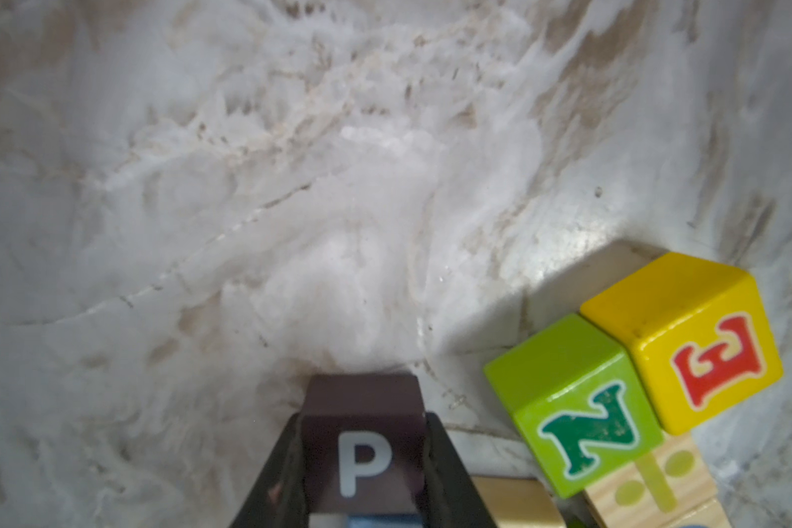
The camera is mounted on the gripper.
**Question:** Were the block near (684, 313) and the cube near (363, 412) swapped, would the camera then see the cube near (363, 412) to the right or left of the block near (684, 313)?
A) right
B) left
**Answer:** A) right

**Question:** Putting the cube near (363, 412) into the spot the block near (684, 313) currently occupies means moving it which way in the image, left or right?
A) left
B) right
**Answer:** B) right

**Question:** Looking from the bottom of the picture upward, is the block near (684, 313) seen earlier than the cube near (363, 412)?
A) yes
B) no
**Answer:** B) no

